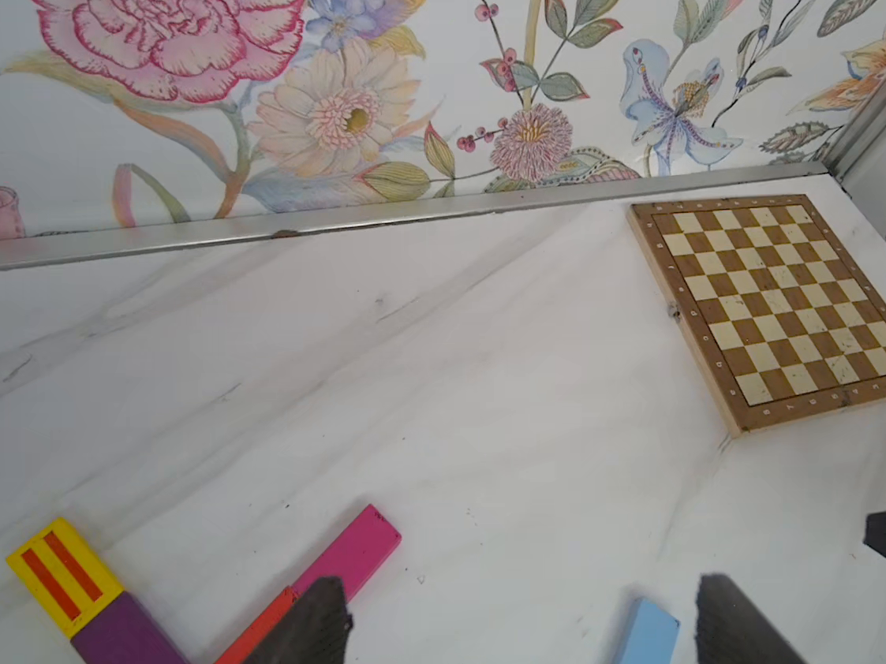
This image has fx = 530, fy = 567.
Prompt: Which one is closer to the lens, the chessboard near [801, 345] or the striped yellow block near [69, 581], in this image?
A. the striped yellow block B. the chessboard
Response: A.

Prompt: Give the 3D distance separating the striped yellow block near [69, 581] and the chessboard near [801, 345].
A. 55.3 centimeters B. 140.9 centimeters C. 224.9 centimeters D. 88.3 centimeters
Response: A.

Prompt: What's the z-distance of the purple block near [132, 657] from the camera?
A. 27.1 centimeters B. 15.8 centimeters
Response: A.

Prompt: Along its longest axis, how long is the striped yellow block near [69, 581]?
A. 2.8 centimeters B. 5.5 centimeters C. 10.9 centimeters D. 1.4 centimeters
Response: B.

